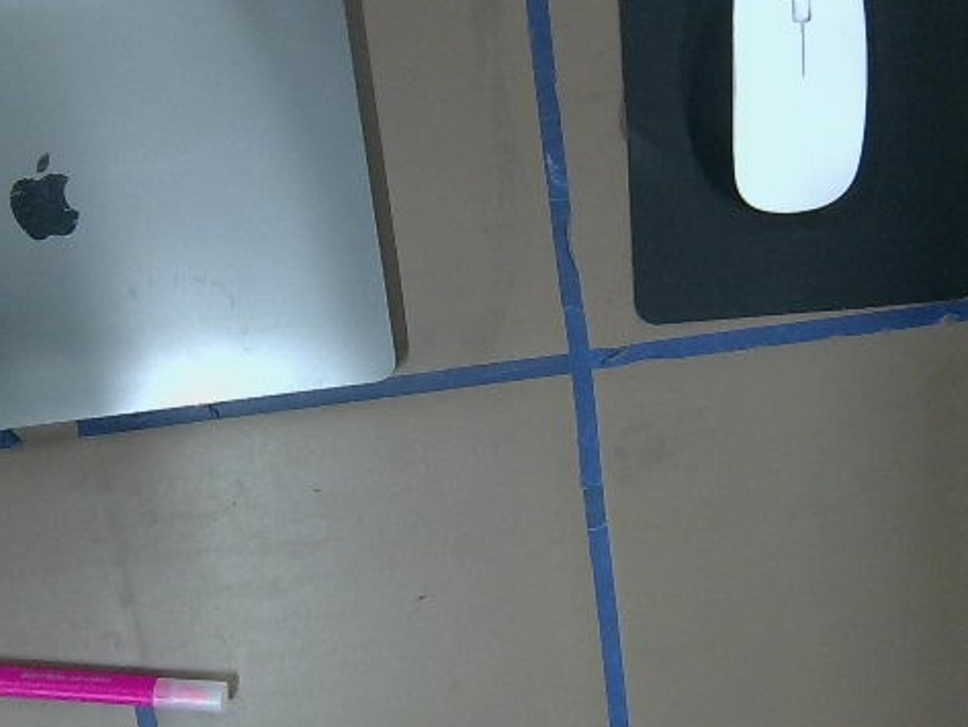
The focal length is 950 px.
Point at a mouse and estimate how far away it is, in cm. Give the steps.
Position in the image: (797, 78)
Edges: (733, 83), (866, 83)
Span in the image = 866 − 733 = 133 px
True span ≈ 5.9 cm
Depth = focal length × true span / span in the image = 950 × 5.9 / 133 = 42.1 cm
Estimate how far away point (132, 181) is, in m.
0.441
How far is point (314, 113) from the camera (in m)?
0.435
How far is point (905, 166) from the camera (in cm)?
44.4
